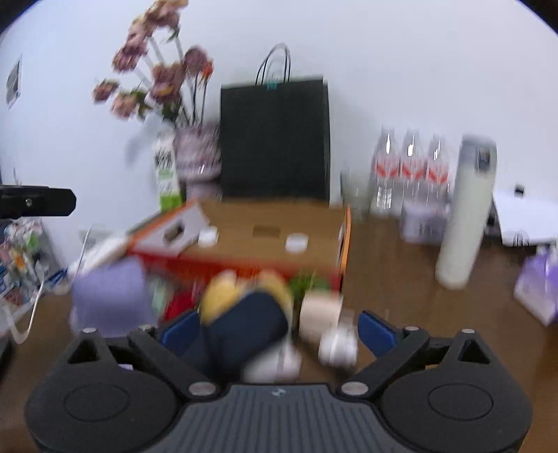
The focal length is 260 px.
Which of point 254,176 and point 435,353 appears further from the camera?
point 254,176

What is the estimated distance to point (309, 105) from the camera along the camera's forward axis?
47.8 centimetres

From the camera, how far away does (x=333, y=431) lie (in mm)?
42

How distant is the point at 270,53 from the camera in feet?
1.71

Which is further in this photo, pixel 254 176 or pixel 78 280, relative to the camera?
pixel 254 176

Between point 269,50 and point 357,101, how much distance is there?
10.45 inches

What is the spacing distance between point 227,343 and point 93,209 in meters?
1.16

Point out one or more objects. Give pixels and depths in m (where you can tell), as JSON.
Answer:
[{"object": "purple box", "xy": [111, 296], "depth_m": 0.247}, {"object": "yellow plush toy", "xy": [226, 296]}, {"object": "beige roll", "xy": [319, 321], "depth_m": 0.273}, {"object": "orange-rimmed cardboard box", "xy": [272, 240], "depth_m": 0.506}]

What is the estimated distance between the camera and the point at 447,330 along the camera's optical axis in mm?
272

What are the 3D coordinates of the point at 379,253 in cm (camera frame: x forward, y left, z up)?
(45.2, -18.3, -0.5)

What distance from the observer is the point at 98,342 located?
0.07m

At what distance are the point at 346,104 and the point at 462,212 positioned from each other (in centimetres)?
40.0

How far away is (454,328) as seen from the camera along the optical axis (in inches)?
10.73

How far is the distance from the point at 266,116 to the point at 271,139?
0.181 ft

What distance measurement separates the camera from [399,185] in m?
0.56

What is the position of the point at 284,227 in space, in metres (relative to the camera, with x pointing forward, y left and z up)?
(0.521, -0.009, 0.048)

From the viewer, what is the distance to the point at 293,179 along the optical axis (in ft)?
1.86

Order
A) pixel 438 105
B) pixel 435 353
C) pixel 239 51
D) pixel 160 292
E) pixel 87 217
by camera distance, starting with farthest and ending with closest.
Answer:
pixel 87 217 > pixel 239 51 > pixel 438 105 > pixel 160 292 > pixel 435 353
